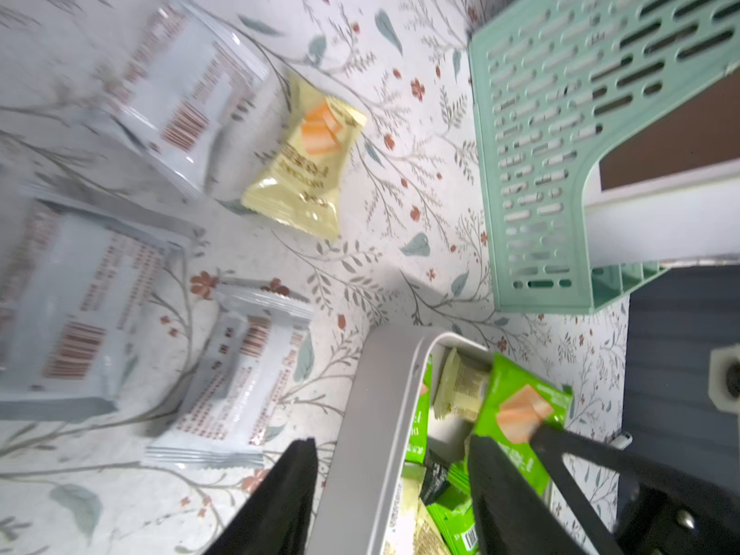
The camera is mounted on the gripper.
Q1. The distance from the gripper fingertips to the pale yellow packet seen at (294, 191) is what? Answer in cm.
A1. My estimate: 13.3 cm.

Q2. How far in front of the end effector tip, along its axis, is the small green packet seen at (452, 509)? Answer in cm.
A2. Approx. 6.0 cm.

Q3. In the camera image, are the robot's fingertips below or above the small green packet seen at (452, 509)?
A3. In the camera image, the robot's fingertips are above the small green packet seen at (452, 509).

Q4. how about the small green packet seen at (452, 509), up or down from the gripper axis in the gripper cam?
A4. Nudge it down.

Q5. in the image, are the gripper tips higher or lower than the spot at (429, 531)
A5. In the image, the gripper tips appear higher than the spot at (429, 531).

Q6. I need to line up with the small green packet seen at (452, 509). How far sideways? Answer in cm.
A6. Something like 4.4 cm right.

